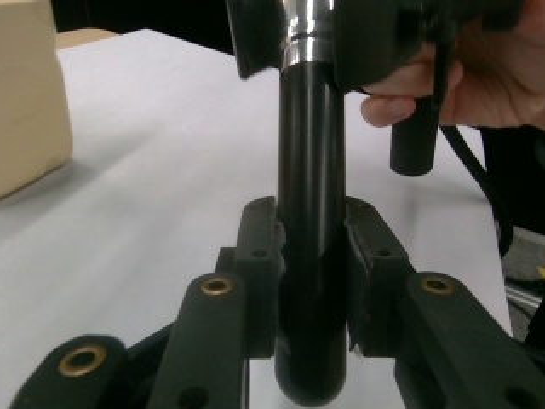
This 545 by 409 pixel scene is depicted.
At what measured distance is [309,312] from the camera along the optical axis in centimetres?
8.2

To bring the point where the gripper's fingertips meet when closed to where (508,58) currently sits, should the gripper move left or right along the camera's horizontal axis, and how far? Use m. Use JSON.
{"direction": "right", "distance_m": 0.111}

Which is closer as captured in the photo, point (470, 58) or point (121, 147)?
point (470, 58)

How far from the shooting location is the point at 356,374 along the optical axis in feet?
0.586

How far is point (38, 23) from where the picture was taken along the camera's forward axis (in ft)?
0.653

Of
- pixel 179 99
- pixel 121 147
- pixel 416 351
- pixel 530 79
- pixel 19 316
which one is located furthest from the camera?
pixel 179 99

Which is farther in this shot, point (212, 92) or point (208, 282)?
point (212, 92)

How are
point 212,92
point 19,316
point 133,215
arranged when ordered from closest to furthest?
point 19,316, point 133,215, point 212,92

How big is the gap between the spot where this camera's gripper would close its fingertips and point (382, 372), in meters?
0.111

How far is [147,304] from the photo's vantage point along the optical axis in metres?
0.187

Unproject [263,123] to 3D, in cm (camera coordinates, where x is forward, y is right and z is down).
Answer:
(37.3, -1.0, -8.1)

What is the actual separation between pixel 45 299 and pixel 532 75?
0.268m

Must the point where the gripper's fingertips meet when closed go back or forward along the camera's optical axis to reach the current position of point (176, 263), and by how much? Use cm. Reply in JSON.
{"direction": "forward", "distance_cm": 9.9}

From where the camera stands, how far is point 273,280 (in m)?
0.075

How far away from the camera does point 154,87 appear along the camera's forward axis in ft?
1.291

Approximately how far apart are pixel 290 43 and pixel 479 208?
0.292 meters

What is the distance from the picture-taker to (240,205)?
0.264m

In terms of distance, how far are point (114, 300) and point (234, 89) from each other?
30.9cm

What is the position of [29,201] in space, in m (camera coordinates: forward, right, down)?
(0.228, -0.151, -0.002)

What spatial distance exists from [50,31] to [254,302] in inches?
8.50

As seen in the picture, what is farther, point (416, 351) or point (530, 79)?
point (530, 79)

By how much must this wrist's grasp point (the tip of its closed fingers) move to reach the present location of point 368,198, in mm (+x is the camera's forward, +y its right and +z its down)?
(186, 68, -12)

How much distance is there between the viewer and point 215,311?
0.063 meters

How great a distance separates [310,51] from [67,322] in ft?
0.535

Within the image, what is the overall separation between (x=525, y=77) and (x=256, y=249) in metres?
0.192

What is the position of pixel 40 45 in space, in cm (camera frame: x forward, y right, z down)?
(20.4, -13.0, -8.9)

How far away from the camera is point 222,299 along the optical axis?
6.6cm
